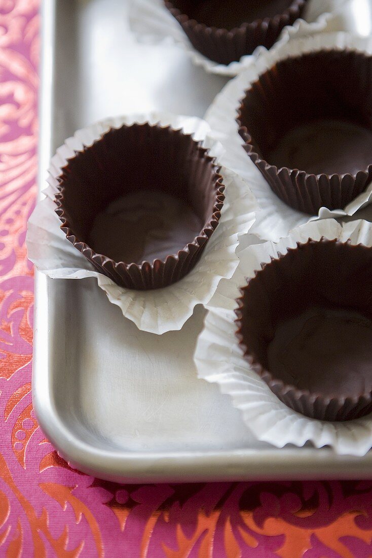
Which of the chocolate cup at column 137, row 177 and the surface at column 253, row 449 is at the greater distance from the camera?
the chocolate cup at column 137, row 177

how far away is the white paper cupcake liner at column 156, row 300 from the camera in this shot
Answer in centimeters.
Close to 40.8 cm.

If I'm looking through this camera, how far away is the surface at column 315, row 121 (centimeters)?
It's about 45.0 cm away.

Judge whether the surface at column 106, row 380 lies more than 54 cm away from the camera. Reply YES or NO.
NO

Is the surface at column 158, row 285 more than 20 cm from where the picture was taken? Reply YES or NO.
YES

